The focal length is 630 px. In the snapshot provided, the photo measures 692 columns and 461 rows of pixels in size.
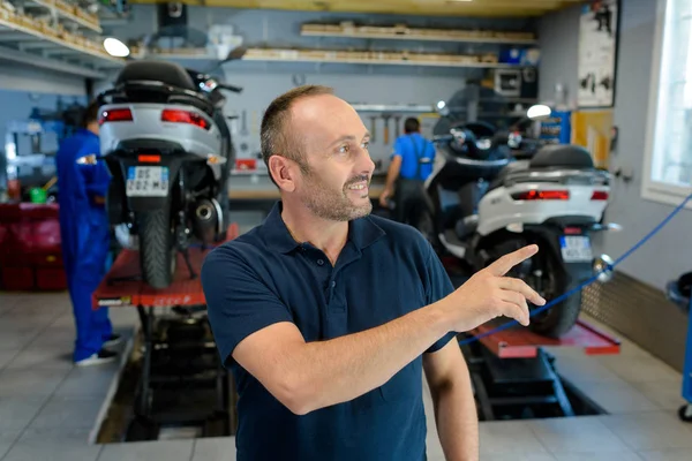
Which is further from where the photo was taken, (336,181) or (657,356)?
(657,356)

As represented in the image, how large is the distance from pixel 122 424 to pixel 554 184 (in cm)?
267

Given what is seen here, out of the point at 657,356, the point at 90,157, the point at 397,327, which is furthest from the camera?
the point at 657,356

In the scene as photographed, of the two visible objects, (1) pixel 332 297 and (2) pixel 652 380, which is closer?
(1) pixel 332 297

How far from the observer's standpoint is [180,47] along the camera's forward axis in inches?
298

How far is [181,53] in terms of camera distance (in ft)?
24.3

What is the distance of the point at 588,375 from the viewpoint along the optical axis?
401 cm

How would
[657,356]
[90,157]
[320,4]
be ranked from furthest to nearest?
[320,4] → [657,356] → [90,157]

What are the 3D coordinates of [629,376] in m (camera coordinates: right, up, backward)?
(1.79, -0.92, -4.00)

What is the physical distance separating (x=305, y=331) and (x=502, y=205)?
247cm

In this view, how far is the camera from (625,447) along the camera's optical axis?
120 inches

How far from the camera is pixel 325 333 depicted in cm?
127

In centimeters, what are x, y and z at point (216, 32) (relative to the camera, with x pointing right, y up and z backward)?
(-156, 237, -761)

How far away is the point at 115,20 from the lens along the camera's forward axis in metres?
7.15

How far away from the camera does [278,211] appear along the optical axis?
1.47 meters

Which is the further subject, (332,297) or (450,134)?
(450,134)

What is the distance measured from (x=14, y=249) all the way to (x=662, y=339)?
5.36 m

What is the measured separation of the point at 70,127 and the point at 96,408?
4292 millimetres

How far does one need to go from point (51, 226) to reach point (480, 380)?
415cm

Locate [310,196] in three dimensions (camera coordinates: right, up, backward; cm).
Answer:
(-8, 7, -136)

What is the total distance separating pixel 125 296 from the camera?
10.4ft

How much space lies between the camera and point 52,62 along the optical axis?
17.2 feet

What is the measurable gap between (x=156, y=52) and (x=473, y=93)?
383 centimetres
